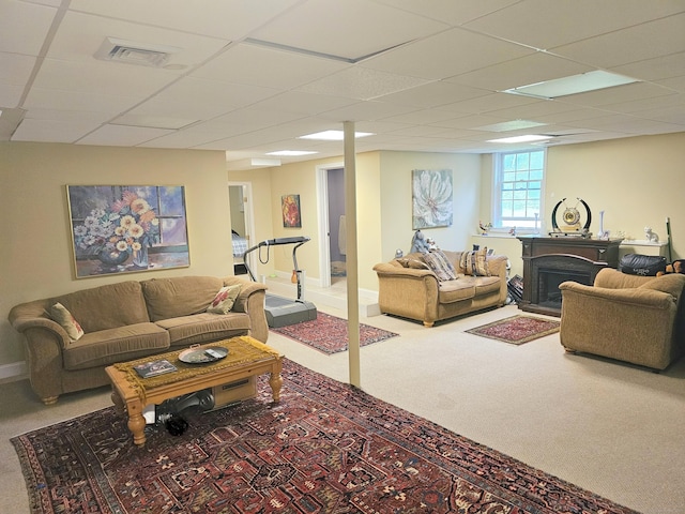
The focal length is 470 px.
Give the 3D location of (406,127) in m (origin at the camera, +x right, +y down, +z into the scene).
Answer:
(0.61, -1.23, 4.45)

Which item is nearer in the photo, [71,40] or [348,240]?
[71,40]

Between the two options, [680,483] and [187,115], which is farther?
[187,115]

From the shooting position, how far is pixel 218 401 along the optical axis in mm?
3693

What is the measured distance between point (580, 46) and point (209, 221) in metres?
4.41

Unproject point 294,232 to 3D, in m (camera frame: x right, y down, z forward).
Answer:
(-0.87, -0.44, 8.52)

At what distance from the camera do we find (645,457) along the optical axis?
2.93m

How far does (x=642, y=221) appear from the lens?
6152mm

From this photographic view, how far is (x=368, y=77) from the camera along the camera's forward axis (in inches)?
98.2

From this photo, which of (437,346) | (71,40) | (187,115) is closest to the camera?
(71,40)

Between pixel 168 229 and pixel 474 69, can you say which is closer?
pixel 474 69

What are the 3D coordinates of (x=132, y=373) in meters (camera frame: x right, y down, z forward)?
(-1.56, 0.86, 3.47)

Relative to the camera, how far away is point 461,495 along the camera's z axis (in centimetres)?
259

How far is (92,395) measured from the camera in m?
4.09

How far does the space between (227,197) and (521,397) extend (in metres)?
3.93

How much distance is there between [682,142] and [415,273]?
361cm

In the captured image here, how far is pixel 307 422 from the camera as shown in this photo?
3.48 meters

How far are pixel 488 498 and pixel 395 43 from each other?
93.2 inches

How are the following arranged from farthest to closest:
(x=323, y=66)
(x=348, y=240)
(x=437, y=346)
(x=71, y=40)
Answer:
(x=437, y=346)
(x=348, y=240)
(x=323, y=66)
(x=71, y=40)

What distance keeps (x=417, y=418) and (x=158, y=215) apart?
3528 millimetres

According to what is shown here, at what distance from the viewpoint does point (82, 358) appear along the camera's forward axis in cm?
392

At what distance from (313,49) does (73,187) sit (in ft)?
12.1

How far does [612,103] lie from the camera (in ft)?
11.7
